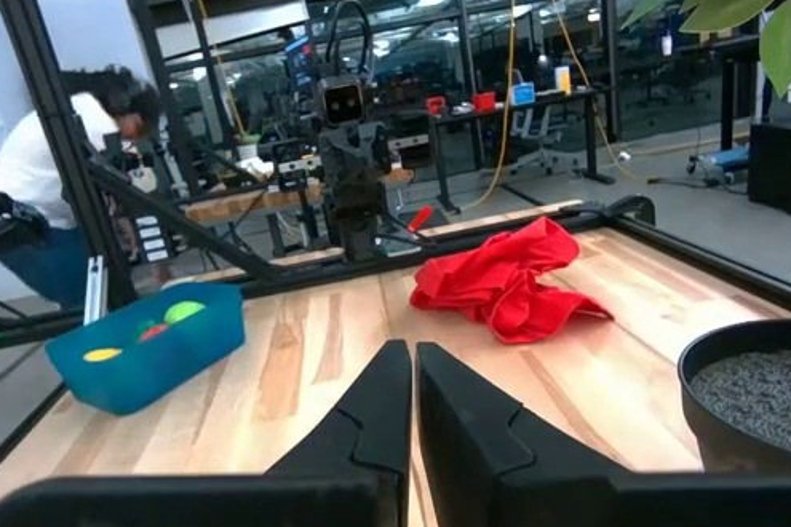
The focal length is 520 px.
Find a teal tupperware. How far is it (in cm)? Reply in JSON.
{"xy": [119, 385], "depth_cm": 49.4}
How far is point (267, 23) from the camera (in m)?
4.165
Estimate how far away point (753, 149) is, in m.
3.069
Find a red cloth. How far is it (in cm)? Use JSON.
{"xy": [478, 281], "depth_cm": 53.1}
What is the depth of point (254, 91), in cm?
404.1
